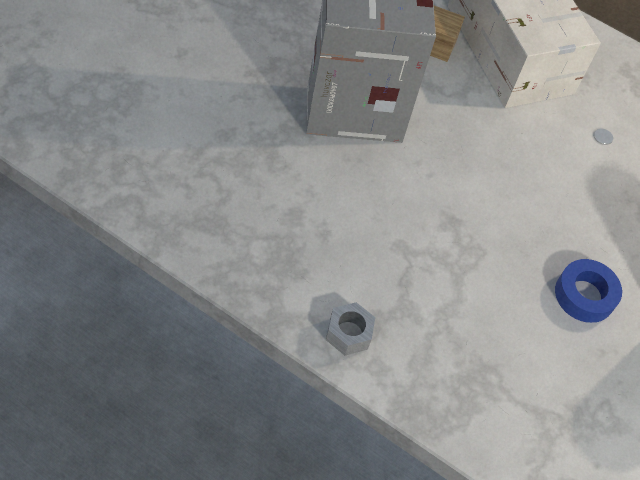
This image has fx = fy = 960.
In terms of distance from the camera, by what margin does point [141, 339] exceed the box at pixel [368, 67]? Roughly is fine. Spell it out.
Seven hundred forty-two millimetres
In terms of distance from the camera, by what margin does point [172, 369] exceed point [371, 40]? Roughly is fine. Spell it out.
Seven hundred forty-nine millimetres
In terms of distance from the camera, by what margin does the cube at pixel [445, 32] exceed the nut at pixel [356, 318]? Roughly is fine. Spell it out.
One hundred seventy-one millimetres
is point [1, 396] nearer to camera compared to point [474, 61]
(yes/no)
No
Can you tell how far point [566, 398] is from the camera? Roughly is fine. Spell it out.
Eight hundred fifty-eight millimetres
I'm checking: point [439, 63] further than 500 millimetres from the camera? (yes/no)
Yes
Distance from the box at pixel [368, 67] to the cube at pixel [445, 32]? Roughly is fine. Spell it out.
One hundred seventy-four millimetres
